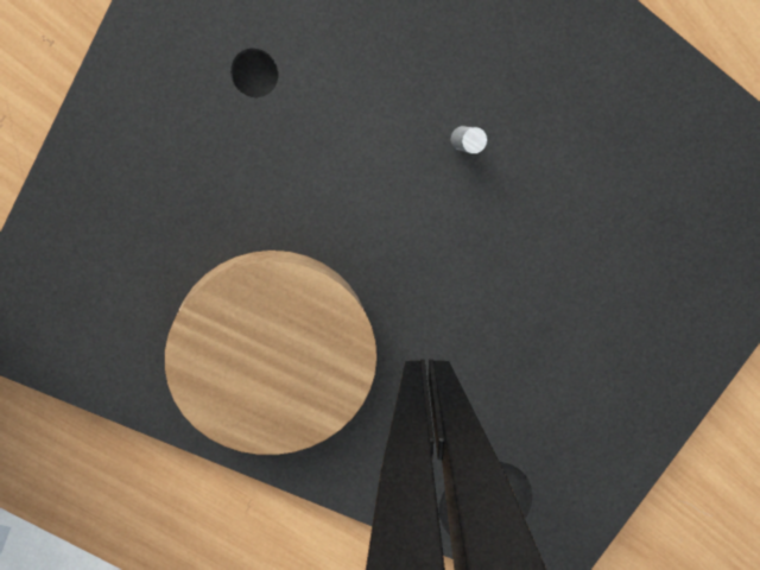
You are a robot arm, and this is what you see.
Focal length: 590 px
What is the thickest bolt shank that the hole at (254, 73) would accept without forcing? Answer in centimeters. 1 centimeter
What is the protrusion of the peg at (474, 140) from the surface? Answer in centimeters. 1 centimeter
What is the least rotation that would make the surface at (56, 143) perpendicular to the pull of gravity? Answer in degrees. 0 degrees
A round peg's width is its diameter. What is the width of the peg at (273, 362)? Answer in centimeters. 5 centimeters
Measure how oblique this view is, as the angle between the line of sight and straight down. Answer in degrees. 19 degrees
